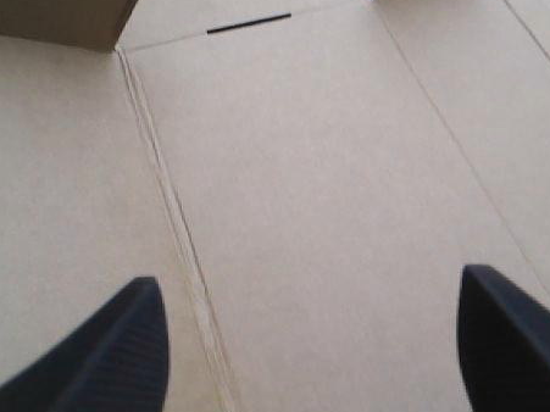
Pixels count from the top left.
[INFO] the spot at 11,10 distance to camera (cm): 32
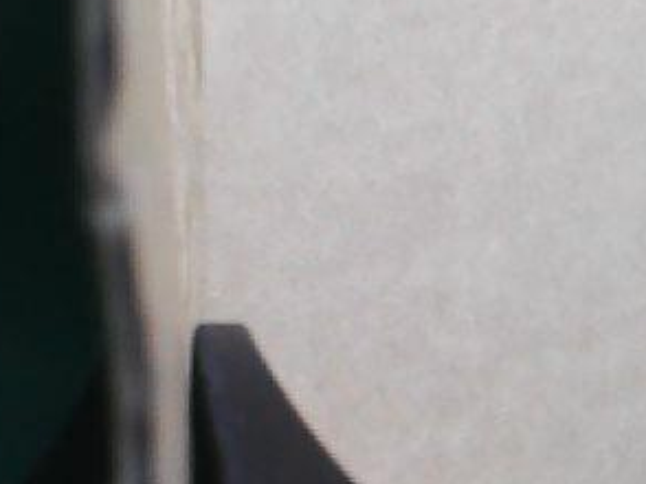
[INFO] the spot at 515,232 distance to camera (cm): 21
